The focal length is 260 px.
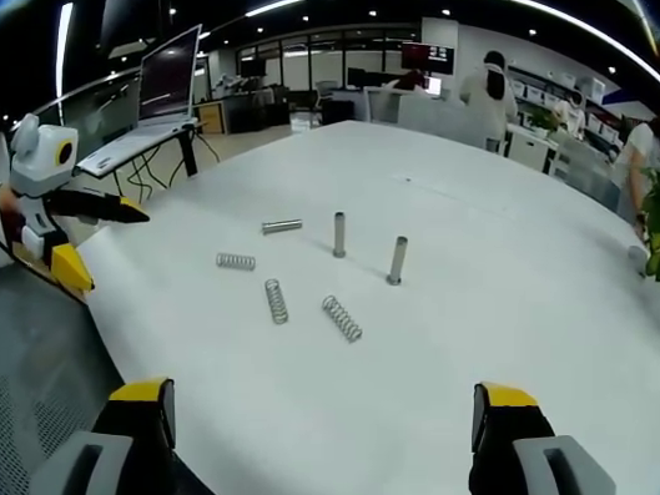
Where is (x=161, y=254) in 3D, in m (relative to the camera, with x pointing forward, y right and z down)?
(0.341, -0.253, 0.006)

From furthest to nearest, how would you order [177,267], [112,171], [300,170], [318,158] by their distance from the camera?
[318,158] → [300,170] → [112,171] → [177,267]

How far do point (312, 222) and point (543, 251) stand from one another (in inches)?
16.01

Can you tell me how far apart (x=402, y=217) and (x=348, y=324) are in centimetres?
23.7

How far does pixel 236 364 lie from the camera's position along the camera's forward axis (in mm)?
209

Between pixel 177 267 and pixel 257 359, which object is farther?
pixel 177 267

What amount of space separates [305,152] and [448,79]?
10.103 ft

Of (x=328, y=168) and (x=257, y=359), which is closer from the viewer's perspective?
(x=257, y=359)

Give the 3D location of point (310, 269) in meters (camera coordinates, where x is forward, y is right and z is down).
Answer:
(0.313, -0.024, 0.027)

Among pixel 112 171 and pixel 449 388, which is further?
pixel 112 171

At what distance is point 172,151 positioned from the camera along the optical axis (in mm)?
3693

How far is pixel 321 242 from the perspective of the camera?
0.359 meters

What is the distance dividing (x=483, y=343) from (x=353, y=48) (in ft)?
19.847

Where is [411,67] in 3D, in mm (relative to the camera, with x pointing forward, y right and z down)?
(2684, 1040, -2301)

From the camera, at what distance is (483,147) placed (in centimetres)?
106.8

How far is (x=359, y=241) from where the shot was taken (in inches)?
14.20

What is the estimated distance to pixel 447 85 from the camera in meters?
2.644

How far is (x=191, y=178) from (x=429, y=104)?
1100 millimetres

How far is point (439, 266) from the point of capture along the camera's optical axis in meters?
0.320

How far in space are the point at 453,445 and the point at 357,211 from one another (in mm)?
357

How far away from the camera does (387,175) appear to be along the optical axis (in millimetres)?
568

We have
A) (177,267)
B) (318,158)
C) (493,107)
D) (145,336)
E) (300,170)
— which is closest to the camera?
(145,336)

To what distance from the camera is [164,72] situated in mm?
473
